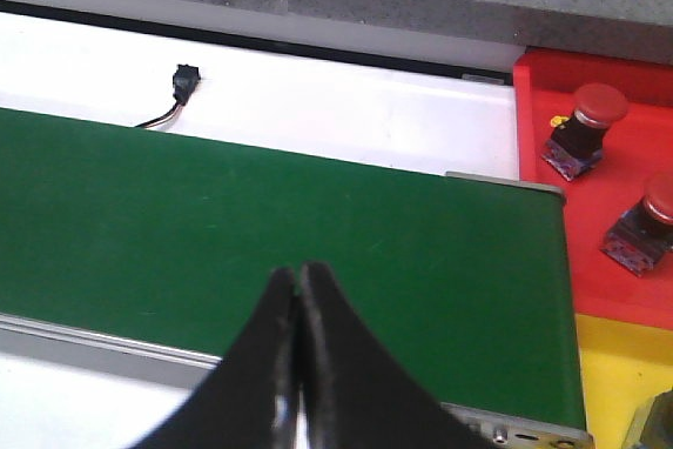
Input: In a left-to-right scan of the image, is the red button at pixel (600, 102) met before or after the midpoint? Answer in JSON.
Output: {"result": "after"}
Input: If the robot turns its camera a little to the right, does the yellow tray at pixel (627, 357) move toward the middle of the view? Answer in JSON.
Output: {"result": "yes"}
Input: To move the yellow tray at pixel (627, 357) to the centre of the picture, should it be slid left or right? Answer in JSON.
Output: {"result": "left"}
